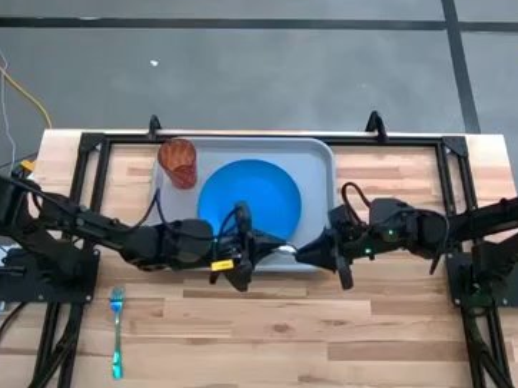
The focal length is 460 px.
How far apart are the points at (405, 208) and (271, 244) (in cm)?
25.2
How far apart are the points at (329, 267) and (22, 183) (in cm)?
55.0
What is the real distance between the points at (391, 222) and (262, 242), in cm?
23.5
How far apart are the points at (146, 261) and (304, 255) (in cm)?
29.3
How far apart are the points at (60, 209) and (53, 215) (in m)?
0.01
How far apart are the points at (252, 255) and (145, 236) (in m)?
0.20
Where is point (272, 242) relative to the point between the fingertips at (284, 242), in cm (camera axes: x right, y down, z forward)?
-2.3, -0.1, -2.1
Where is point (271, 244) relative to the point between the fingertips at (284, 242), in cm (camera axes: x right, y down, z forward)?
-2.5, 0.1, -2.1
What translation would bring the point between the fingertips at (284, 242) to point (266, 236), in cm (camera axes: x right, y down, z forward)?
-3.3, -1.2, -1.2
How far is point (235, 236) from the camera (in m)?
0.84
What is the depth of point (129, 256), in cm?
79.3
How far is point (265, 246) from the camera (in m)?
0.86
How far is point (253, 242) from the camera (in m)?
0.83
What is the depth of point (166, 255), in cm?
78.3
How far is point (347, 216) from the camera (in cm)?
81.3
